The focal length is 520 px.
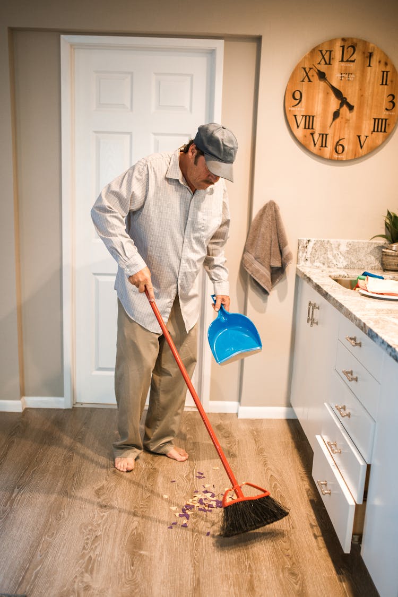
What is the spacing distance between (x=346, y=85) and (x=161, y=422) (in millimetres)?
1853

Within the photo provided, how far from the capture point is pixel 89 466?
7.72ft

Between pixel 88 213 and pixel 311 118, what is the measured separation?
1.25m

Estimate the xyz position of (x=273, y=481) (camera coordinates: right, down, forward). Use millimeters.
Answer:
(321, 791, 2268)

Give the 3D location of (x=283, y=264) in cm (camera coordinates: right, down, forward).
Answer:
(43, -17, 269)

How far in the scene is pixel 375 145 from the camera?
2.61 m

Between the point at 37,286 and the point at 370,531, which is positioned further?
the point at 37,286

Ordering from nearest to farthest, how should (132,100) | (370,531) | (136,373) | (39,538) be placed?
(370,531)
(39,538)
(136,373)
(132,100)

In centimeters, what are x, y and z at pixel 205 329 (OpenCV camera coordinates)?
(4, 17, 286)

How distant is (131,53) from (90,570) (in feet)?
7.62

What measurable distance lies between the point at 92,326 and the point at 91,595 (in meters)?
1.55

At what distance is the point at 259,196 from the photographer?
2.68 metres

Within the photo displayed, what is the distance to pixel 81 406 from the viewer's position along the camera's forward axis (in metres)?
3.00

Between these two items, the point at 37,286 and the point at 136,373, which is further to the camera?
the point at 37,286

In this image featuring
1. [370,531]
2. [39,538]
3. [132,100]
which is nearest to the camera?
[370,531]

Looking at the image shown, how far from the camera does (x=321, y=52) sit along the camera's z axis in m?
2.53

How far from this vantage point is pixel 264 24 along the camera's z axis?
99.2 inches

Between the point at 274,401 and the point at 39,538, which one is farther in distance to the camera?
the point at 274,401

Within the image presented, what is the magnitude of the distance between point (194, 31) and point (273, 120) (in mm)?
568

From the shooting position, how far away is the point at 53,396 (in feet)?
9.75

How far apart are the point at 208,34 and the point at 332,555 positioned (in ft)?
7.63

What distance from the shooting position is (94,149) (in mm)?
2742

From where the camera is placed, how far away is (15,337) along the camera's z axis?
2832 millimetres
